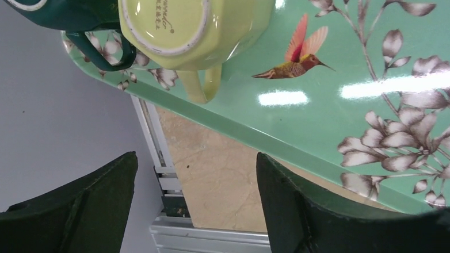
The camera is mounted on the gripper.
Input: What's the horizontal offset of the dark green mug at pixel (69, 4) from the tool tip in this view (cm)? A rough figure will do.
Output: left 7 centimetres
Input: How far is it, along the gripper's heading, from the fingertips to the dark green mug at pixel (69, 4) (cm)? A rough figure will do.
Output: approx. 6 centimetres
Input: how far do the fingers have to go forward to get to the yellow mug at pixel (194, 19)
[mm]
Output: approx. 31 millimetres
